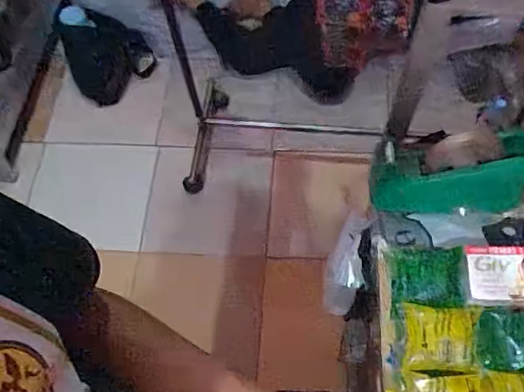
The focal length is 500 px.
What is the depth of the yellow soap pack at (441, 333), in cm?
56.8
